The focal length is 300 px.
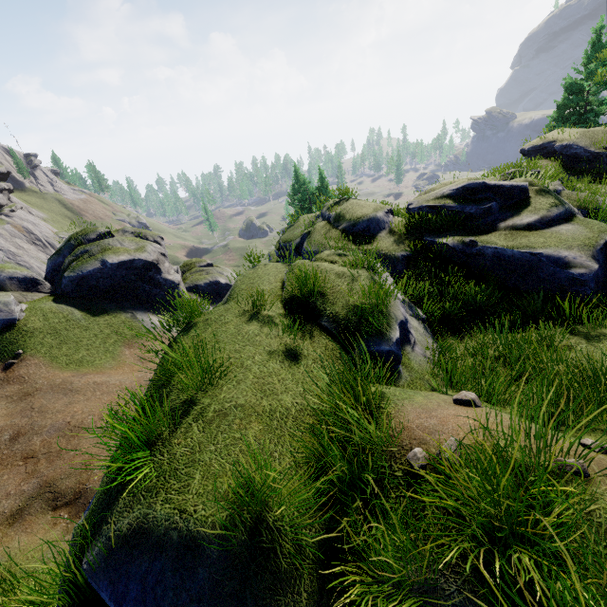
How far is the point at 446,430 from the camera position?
3100 millimetres

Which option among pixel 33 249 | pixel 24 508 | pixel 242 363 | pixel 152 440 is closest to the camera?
pixel 152 440

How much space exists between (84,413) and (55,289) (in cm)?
904

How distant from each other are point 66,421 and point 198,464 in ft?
33.0

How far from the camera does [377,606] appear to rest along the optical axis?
232cm

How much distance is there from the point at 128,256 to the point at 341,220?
12601 mm

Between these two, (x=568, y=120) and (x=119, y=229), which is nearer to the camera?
(x=119, y=229)

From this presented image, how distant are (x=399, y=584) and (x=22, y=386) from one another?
14437mm

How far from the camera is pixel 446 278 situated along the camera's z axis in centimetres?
876

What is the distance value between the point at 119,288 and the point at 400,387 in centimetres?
1698

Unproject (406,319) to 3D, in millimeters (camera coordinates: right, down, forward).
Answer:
(2154, 328, 6352)

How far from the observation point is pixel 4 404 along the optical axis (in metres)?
10.7

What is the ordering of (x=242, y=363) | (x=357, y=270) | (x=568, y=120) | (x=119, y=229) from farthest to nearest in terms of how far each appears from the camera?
(x=568, y=120)
(x=119, y=229)
(x=357, y=270)
(x=242, y=363)

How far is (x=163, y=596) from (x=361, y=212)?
10598 mm

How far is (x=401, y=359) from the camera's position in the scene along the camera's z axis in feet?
17.3

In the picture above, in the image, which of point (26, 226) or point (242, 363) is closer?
point (242, 363)

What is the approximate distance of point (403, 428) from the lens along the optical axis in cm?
327

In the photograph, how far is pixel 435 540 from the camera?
2.37 meters

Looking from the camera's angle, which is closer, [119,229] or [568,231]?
[568,231]

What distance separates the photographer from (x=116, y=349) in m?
14.6

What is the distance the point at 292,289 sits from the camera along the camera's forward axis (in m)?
6.55

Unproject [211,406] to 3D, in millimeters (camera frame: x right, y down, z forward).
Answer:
(-1152, 1282, 3781)

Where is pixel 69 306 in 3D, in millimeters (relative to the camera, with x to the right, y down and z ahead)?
(-11422, 162, 14828)
